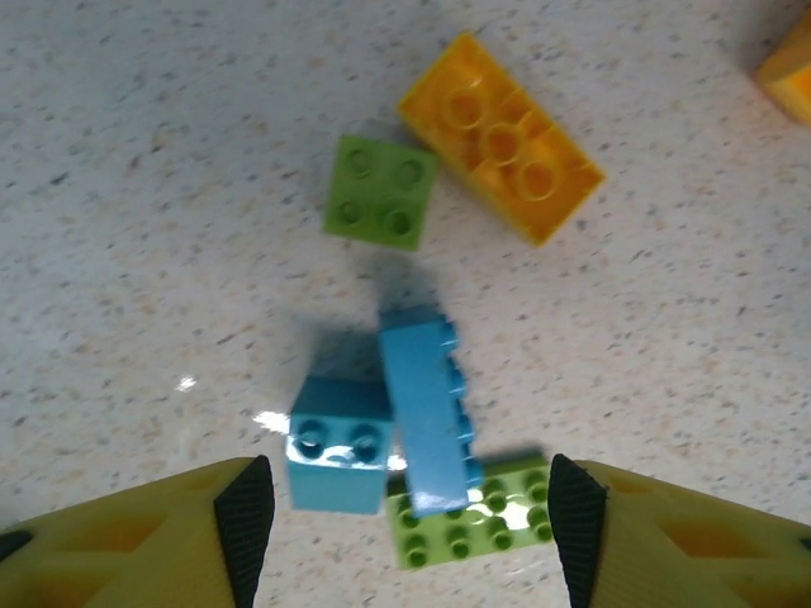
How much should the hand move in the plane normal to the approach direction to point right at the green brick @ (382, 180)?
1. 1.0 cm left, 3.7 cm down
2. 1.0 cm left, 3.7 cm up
2
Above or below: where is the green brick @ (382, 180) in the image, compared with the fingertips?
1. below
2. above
2
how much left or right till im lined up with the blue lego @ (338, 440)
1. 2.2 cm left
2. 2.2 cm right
1
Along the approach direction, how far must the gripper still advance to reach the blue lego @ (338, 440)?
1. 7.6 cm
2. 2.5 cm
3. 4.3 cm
3
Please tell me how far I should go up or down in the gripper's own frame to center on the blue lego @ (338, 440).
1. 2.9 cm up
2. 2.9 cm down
2
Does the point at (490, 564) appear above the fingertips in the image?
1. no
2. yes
1
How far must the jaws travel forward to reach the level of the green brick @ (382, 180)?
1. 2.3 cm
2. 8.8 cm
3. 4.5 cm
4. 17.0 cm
2
